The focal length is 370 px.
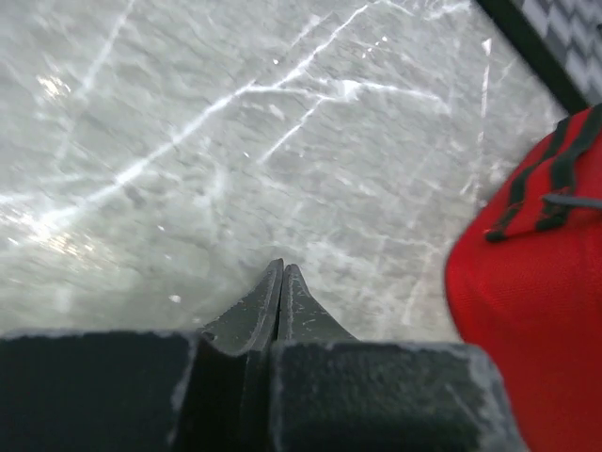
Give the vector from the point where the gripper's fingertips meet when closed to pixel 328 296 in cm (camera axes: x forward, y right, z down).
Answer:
(1.6, 1.9, 1.3)

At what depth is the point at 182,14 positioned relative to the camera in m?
0.165

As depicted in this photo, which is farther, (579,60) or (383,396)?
(579,60)

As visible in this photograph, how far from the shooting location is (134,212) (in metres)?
0.132

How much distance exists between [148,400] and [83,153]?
0.405 feet

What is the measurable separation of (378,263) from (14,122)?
0.158m

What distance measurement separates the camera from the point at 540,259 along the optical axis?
0.164 meters

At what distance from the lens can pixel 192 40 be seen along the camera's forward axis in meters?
0.164

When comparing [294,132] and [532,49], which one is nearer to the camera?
[294,132]

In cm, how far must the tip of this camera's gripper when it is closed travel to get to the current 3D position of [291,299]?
4.8

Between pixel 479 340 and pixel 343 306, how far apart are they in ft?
0.266

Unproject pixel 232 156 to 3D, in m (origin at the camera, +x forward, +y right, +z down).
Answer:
(0.159, -0.029, -0.031)

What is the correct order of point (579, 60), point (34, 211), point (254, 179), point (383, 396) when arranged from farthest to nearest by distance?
point (579, 60) > point (254, 179) > point (34, 211) > point (383, 396)

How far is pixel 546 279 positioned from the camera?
159 mm

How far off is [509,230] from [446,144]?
81 millimetres

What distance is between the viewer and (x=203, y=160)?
0.496ft

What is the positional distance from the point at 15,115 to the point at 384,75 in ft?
0.629

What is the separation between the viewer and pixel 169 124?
5.82 inches

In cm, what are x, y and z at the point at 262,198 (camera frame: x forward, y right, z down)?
(16.1, -1.6, -1.3)

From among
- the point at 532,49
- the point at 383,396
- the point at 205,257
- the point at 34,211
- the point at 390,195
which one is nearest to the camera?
the point at 383,396

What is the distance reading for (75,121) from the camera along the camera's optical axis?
0.426 ft

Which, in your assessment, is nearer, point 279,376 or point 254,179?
point 279,376

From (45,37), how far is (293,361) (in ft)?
0.517

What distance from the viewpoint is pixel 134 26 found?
0.495 feet

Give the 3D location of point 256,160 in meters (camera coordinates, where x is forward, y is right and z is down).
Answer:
(0.164, -0.019, -0.030)

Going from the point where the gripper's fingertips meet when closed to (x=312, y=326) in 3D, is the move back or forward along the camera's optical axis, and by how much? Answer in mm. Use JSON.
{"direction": "back", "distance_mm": 65}

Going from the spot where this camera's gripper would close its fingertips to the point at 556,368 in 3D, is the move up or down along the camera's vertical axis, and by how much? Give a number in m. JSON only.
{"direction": "down", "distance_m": 0.044}
